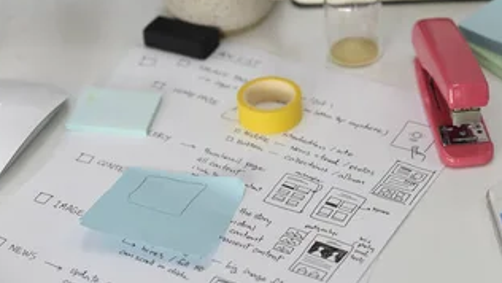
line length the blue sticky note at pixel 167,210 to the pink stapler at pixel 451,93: 16.4 cm
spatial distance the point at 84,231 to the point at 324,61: 19.7 cm
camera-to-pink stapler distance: 83.8 cm
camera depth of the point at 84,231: 81.0 cm
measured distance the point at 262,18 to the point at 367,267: 23.0 cm
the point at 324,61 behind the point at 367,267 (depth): 13.9 cm
